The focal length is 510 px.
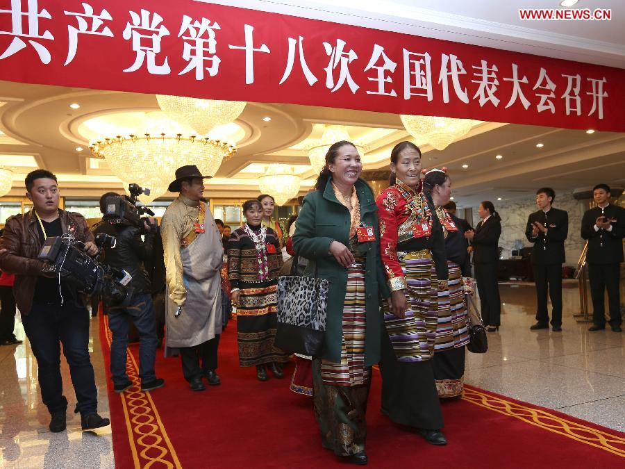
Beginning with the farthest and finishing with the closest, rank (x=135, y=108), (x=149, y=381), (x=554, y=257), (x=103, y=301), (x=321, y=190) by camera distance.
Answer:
(x=135, y=108)
(x=554, y=257)
(x=149, y=381)
(x=103, y=301)
(x=321, y=190)

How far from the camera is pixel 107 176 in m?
13.0

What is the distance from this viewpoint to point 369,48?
336cm

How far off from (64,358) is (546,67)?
506cm

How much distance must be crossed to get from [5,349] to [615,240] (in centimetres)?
677

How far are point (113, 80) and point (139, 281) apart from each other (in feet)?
5.10

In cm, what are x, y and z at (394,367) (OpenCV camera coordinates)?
(42, 68, 257)

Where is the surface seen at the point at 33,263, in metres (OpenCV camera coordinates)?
(-1.45, 0.15, 2.62)

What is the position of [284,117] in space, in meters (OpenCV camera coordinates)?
(-0.41, -1.71, 7.41)

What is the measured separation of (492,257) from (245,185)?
10.1 m

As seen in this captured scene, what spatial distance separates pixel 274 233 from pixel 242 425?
170cm

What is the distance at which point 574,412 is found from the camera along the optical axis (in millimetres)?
2771

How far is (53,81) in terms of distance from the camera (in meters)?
2.54

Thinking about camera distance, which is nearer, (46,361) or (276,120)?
(46,361)

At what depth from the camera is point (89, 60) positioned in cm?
262

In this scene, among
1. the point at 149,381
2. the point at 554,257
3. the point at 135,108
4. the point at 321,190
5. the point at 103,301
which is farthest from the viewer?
the point at 135,108

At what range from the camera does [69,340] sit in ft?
9.18

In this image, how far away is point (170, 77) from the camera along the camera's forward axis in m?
2.79

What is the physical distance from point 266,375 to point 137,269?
126 centimetres

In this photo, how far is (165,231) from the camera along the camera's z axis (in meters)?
3.55

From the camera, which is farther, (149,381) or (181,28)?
(149,381)

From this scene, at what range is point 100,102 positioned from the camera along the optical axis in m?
6.59

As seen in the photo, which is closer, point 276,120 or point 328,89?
point 328,89
